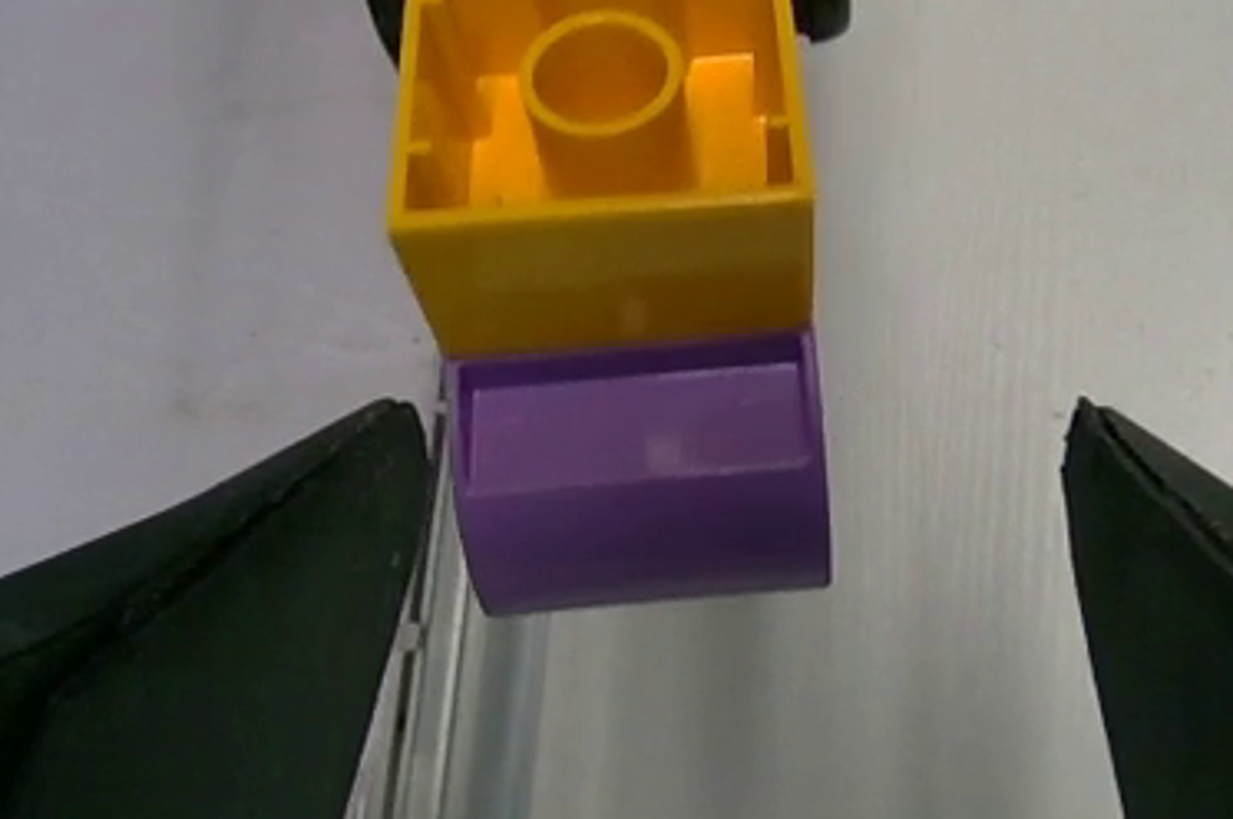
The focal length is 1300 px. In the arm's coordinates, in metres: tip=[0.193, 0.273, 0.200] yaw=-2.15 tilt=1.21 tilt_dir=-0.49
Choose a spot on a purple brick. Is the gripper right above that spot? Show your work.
Purple brick: pixel (639, 473)
Going straight down, the gripper lands at: (743, 437)
Error right in the picture ≈ 0.004 m
Error up in the picture ≈ -0.011 m
Picture right, in the arm's axes = (cos(yaw), sin(yaw)) = (cos(-2.15), sin(-2.15)) = (-0.547, -0.837)
Picture up, in the arm's axes = (-sin(yaw), cos(yaw)) = (0.837, -0.547)
Move = error right × picture right + error up × picture up = 0.004 × (-0.547, -0.837) + (-0.011) × (0.837, -0.547) = (-0.011, 0.003) m
New position = tip + move = (0.193, 0.273) + (-0.011, 0.003) = (0.182, 0.276) m
Distance to move = √((-0.011)² + 0.003²) = 0.011 m
Lined up (within 0.02 m)? 0.011 < 0.02, so yes
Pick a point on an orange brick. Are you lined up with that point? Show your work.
Orange brick: pixel (599, 11)
Going straight down, the gripper lands at: (743, 437)
Error right in the picture ≈ 0.002 m
Error up in the picture ≈ 0.026 m
Picture right, in the arm's axes = (cos(yaw), sin(yaw)) = (cos(-2.15), sin(-2.15)) = (-0.547, -0.837)
Picture up, in the arm's axes = (-sin(yaw), cos(yaw)) = (0.837, -0.547)
Move = error right × picture right + error up × picture up = 0.002 × (-0.547, -0.837) + 0.026 × (0.837, -0.547) = (0.021, -0.016) m
New position = tip + move = (0.193, 0.273) + (0.021, -0.016) = (0.214, 0.257) m
Distance to move = √(0.021² + (-0.016)²) = 0.026 m
Lined up (within 0.02 m)? 0.026 ≥ 0.02, so no
